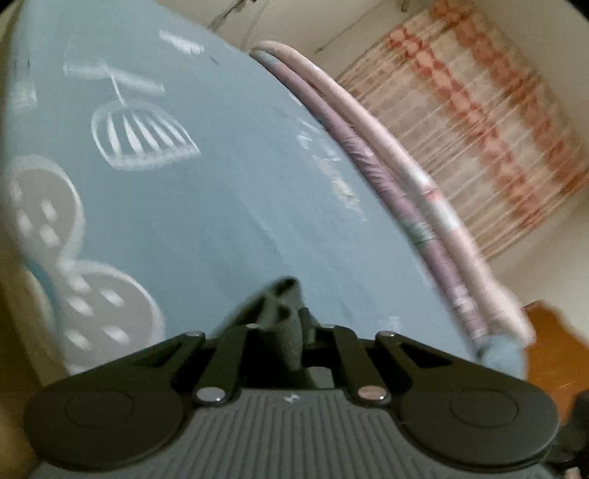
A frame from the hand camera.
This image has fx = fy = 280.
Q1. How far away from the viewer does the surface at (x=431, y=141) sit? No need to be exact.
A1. Its depth is about 2.12 metres.

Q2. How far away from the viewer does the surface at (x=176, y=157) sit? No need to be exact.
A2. Its depth is about 0.19 metres.

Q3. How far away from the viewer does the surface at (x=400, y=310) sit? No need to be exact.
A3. Its depth is about 0.40 metres.

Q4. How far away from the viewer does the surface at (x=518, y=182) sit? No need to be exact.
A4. Its depth is about 1.87 metres.

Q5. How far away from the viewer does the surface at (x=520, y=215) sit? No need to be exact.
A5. Its depth is about 1.93 metres.

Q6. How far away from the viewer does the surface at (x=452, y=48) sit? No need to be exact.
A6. Its depth is about 1.73 metres.

